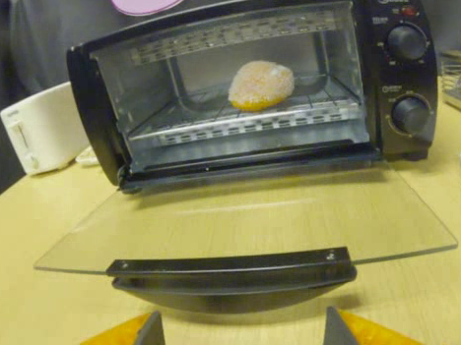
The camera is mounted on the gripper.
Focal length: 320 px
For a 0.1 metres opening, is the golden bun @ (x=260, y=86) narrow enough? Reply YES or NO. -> YES.
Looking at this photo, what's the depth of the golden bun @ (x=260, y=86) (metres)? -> 0.323 metres.
